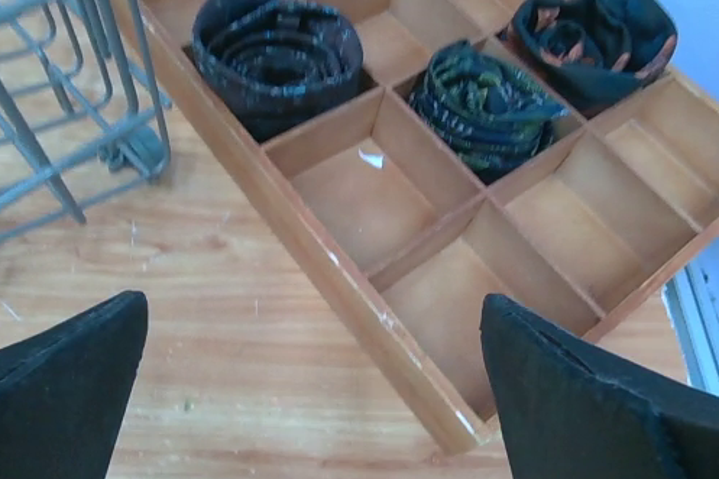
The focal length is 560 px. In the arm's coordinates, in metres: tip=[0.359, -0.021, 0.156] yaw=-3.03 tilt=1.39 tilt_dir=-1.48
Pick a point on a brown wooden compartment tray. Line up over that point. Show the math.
Brown wooden compartment tray: pixel (362, 201)
Going straight down, the gripper lands at: (285, 419)
Gap right in the picture: about 0.039 m
Gap up in the picture: about 0.123 m
Picture right, in the arm's axes = (cos(yaw), sin(yaw)) = (cos(-3.03), sin(-3.03)) = (-0.994, -0.111)
Picture up, in the arm's axes = (-sin(yaw), cos(yaw)) = (0.111, -0.994)
Move = gap right * picture right + gap up * picture up = 0.039 * (-0.994, -0.111) + 0.123 * (0.111, -0.994) = (-0.025, -0.127) m
Goal = tip + move = (0.359, -0.021) + (-0.025, -0.127) = (0.334, -0.148) m
Distance to move = sqrt((-0.025)^2 + (-0.127)^2) = 0.129 m
Already lined up (within 0.02 m)? 0.129 >= 0.02, so no
